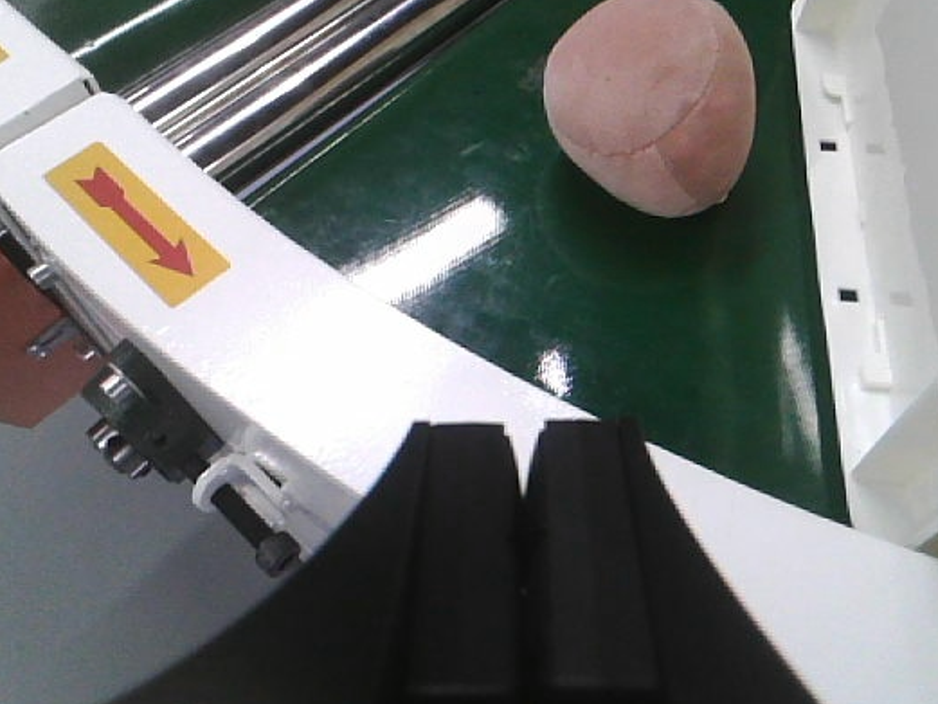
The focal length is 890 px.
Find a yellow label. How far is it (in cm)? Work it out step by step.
Location: (161, 247)
Endpoints: (112, 246), (160, 198)
Apparent size = √((160 − 112)² + (246 − 198)²) = 68 px
Physical size ≈ 2.5 cm
Distance from the camera = focal length × physical size ÷ apparent size = 890 × 2.5 ÷ 68 = 32.7 cm
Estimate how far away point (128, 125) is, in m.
0.359
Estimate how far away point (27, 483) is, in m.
1.149
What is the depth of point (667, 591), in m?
0.080
